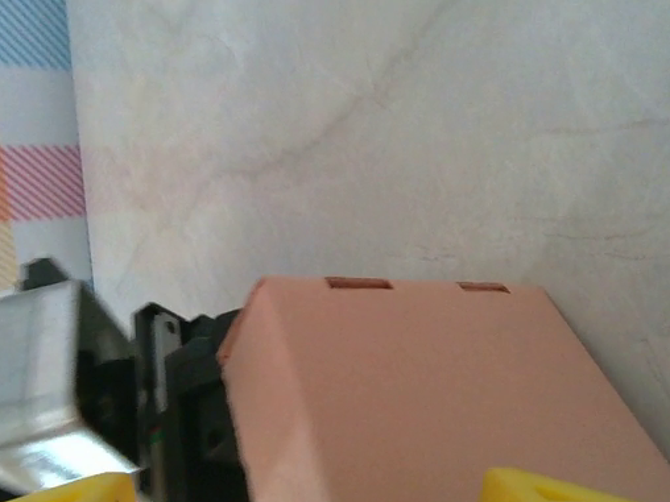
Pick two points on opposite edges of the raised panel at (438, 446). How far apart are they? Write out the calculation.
True size ≈ 11.3 cm
Endpoints: (239, 446), (654, 446)
Size in pixels = 654 - 239 = 415 px
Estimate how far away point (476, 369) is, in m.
0.132
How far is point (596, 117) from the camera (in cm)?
14.8
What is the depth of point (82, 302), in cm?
13.3
